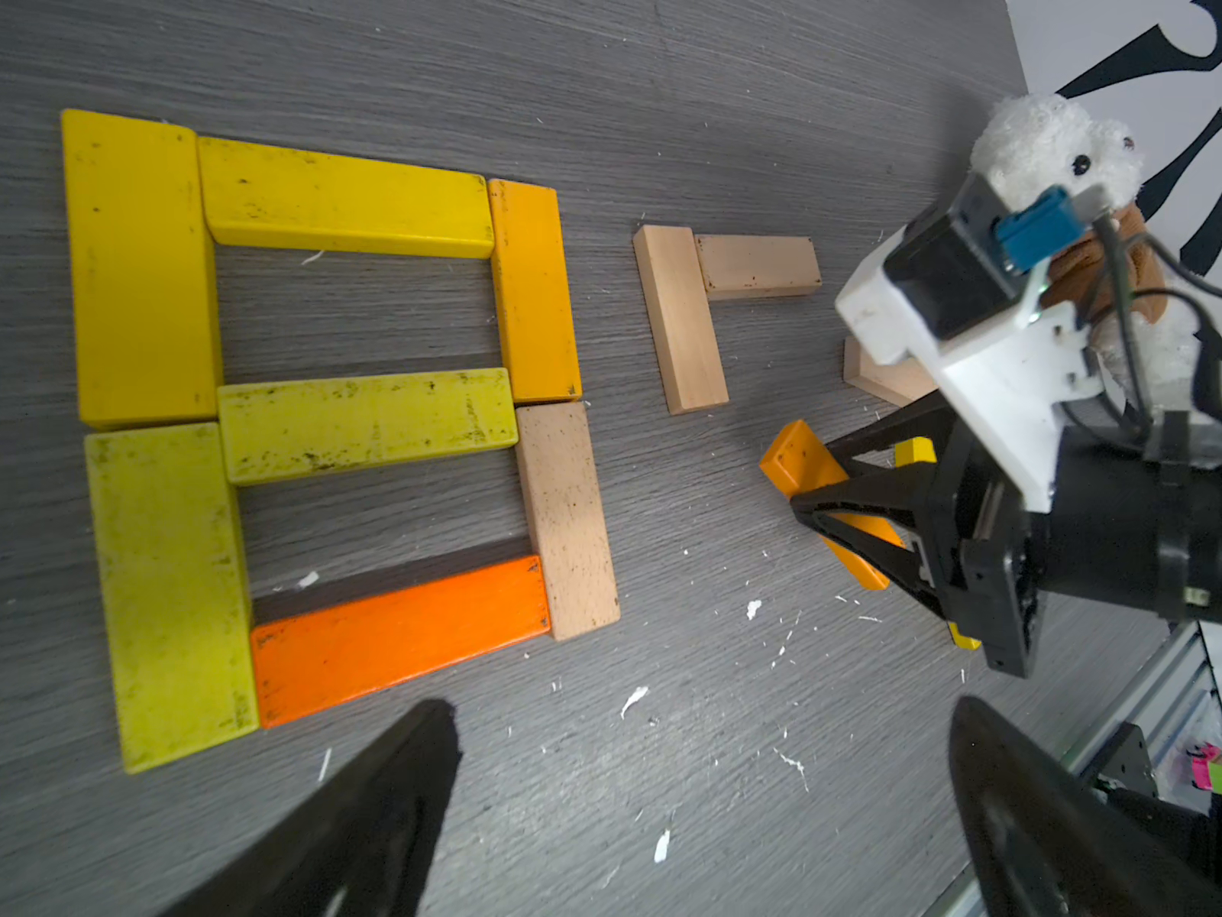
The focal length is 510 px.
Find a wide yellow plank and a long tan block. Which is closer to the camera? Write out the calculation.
Wide yellow plank: pixel (164, 507), depth ≈ 15.1 cm
Long tan block: pixel (688, 358), depth ≈ 25.6 cm
Depths: 15.1 < 25.6
Answer: wide yellow plank
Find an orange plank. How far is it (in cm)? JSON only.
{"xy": [347, 651], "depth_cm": 16.8}
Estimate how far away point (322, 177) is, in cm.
18.5
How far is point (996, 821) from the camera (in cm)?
8.1
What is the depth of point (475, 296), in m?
0.222
